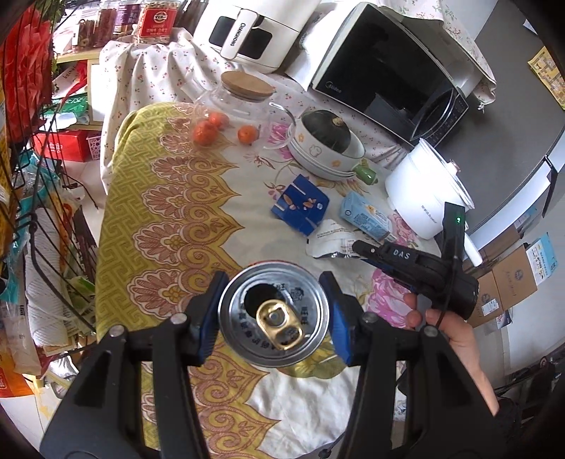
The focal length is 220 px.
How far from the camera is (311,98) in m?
0.459

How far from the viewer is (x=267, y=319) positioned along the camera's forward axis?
86 mm

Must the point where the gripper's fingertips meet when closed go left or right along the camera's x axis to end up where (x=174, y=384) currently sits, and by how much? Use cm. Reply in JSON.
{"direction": "left", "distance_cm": 2.7}

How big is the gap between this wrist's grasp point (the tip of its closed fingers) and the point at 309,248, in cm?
18.3

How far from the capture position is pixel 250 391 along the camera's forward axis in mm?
168

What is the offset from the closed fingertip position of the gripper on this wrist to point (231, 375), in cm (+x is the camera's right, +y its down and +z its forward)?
(-4.0, 11.6, 4.1)

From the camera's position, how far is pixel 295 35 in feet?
1.186

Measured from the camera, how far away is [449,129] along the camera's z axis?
1.481 ft

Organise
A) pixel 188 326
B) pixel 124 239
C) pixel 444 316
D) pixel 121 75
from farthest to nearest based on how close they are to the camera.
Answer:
pixel 121 75, pixel 124 239, pixel 444 316, pixel 188 326

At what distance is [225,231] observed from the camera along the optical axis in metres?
0.267

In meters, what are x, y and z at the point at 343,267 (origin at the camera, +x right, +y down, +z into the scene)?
(0.107, 0.069, 0.316)

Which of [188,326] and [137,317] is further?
[137,317]

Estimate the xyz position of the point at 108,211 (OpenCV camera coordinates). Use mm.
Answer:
(-197, -13, 205)

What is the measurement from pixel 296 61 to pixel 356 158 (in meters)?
0.310

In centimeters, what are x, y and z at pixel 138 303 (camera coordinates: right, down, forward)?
(-13.2, 7.9, 17.3)

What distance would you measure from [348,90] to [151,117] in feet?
1.326

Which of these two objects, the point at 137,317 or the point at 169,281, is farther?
the point at 169,281

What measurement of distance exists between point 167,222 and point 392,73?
1.730 feet

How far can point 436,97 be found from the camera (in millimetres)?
380

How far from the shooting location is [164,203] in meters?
0.247

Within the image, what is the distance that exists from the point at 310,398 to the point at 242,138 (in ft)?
1.334

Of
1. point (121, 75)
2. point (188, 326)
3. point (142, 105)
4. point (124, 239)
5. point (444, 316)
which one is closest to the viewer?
point (188, 326)

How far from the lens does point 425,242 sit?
19.29 inches

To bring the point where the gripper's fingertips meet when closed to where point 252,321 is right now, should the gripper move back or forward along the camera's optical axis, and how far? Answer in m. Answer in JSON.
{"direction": "back", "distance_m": 0.043}

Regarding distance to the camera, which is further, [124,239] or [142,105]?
[142,105]

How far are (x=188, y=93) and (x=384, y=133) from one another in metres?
0.527

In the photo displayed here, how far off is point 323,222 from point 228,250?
146mm
